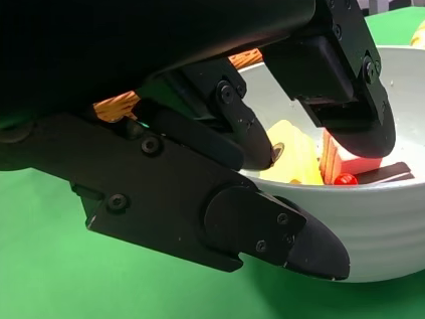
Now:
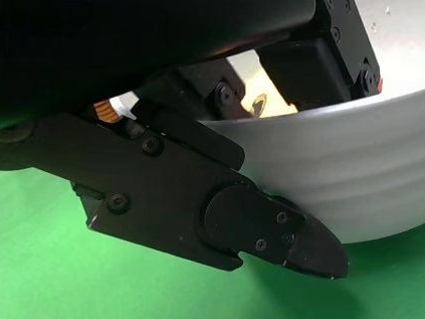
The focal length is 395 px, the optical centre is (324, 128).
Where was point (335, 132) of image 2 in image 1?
[368, 195]
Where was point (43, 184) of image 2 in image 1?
[59, 192]
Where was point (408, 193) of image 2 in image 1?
[409, 243]
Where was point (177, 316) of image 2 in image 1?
out of view
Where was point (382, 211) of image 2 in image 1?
[387, 254]
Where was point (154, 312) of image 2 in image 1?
out of view
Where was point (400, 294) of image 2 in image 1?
out of view
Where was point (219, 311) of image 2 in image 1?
out of view
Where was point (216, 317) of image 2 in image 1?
out of view
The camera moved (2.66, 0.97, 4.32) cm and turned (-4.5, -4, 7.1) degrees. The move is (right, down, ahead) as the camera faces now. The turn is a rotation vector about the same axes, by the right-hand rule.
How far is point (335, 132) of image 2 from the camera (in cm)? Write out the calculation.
In image 1: (368, 195)
Lens distortion: small
Corrected for the turn = (368, 195) rotated by (4.5, 4, -7.1) degrees = (402, 156)
Disparity in x = 402 - 335 = 67 px
Pixels from centre = 402 - 324 = 78 px
Depth = (focal length · move right - pixels from centre · move ahead) / disparity = (395 · 2.66 - 78 · 4.32) / 67 = (1050.7 - 336.96) / 67 = 713.74 / 67 = 10.7 cm
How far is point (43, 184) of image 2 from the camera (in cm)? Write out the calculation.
In image 1: (59, 192)
Lens distortion: too large to triangulate
Estimated depth ≈ 30.6 cm
